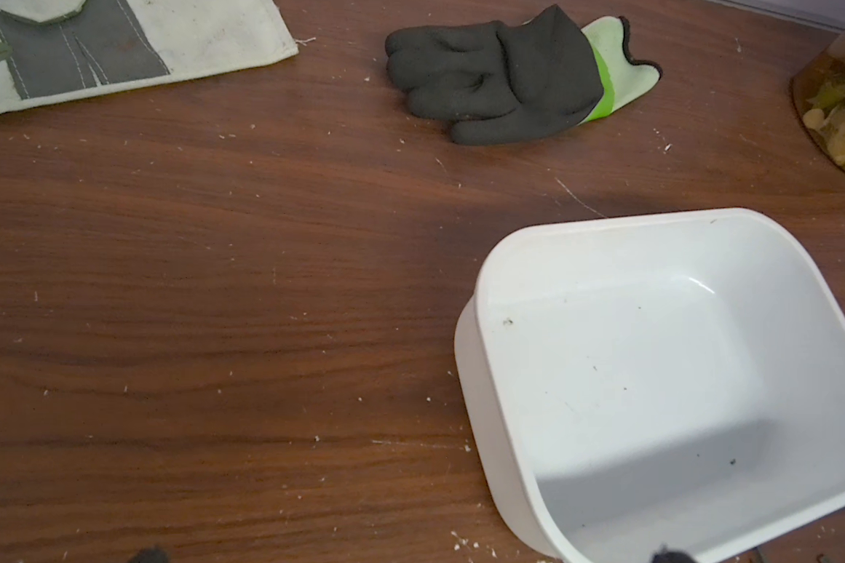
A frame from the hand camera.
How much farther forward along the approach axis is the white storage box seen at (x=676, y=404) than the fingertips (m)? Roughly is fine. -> 0.19
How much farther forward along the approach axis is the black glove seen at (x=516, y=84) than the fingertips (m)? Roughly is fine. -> 0.33
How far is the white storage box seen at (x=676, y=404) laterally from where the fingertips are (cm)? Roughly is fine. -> right by 18
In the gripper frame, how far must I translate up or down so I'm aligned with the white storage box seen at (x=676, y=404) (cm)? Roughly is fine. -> down by 12
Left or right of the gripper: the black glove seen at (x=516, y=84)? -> right
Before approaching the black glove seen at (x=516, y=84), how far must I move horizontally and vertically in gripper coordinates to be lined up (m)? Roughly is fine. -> right by 0.09 / up by 0.05
